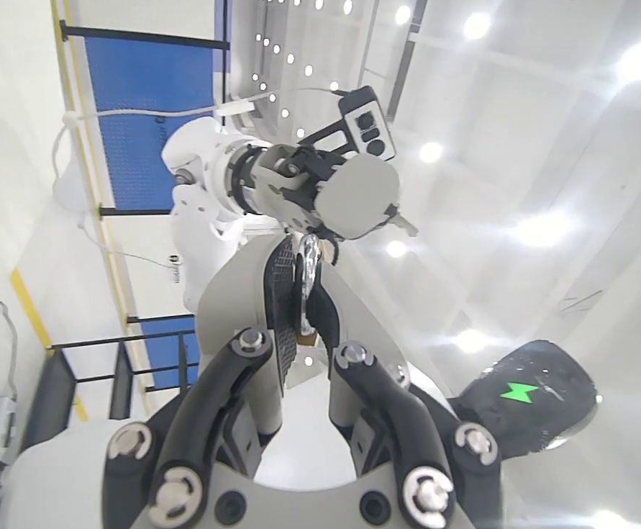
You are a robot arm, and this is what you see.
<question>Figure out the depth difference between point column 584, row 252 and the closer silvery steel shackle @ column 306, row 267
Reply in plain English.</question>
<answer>The depth gap between the silvery steel shackle @ column 306, row 267 and the farther point column 584, row 252 is 8.9 feet.</answer>
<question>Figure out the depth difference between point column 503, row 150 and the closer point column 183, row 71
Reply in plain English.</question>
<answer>The depth gap between point column 183, row 71 and the farther point column 503, row 150 is 3.5 feet.</answer>
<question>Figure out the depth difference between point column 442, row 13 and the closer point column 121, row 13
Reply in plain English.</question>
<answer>The depth gap between point column 121, row 13 and the farther point column 442, row 13 is 5.8 feet.</answer>
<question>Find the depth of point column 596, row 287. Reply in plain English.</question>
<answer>The depth of point column 596, row 287 is 9.5 feet.</answer>
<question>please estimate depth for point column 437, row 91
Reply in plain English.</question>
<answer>Point column 437, row 91 is at a depth of 13.8 feet.</answer>
